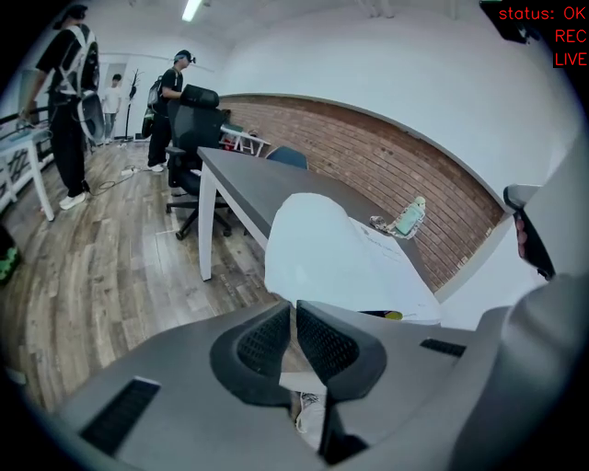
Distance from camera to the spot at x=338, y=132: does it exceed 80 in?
no
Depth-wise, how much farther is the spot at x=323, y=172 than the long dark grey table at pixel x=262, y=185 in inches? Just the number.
47.3
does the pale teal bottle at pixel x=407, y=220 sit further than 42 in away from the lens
no
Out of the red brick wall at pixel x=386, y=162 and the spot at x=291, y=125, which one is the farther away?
spot at x=291, y=125
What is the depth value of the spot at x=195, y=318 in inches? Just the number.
24.4
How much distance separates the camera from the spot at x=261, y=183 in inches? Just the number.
13.6
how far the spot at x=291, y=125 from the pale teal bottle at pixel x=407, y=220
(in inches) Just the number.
72.3
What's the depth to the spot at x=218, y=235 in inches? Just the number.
46.5
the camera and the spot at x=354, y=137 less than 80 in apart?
yes
